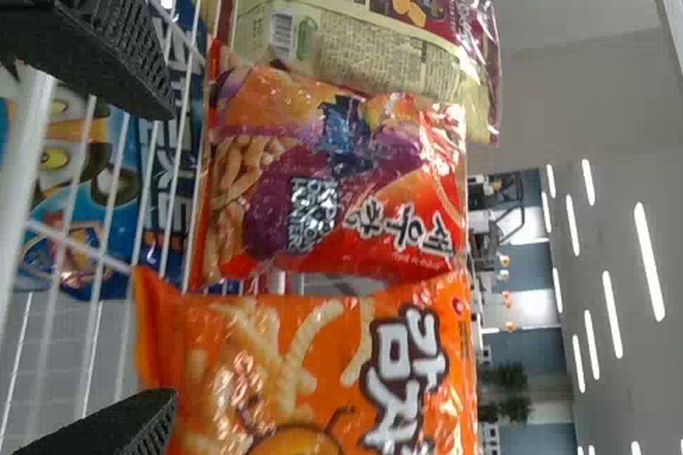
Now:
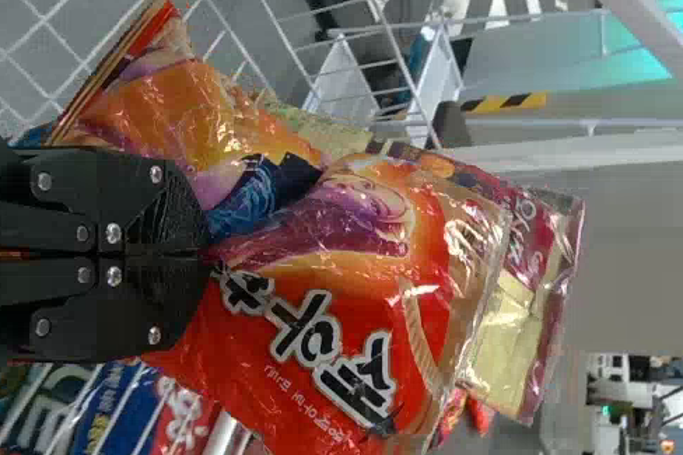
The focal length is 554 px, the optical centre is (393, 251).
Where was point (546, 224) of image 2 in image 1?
[476, 19]
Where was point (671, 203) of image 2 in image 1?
[503, 31]
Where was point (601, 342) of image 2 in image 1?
hidden
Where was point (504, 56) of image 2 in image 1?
out of view
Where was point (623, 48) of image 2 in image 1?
out of view
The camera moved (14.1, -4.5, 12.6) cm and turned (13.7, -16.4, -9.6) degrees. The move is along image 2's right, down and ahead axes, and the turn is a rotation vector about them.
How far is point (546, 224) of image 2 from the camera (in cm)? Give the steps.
Same point in image 1: (476, 19)
Lens distortion: small
With the camera's turn undone = (476, 19) rotated by (-13.7, 16.4, 9.6) degrees = (667, 180)
Disparity in x = 667 − 546 = 121 px
Pixels from centre = 667 − 393 = 274 px
Depth = (focal length × move right − pixels from centre × move ahead) ÷ disparity = (554 × 14.1 − 274 × 12.6) ÷ 121 = (7811.4 − 3452.4) ÷ 121 = 4359 ÷ 121 = 36.0 cm
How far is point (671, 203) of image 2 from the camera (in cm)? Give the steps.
Same point in image 1: (503, 31)
Lens distortion: small
With the camera's turn undone = (503, 31) rotated by (-13.7, 16.4, 9.6) degrees = (697, 194)
Disparity in x = 697 − 671 = 26 px
Pixels from centre = 697 − 393 = 304 px
Depth = (focal length × move right − pixels from centre × move ahead) ÷ disparity = (554 × 14.1 − 304 × 12.6) ÷ 26 = (7811.4 − 3830.4) ÷ 26 = 3981 ÷ 26 = 153.1 cm
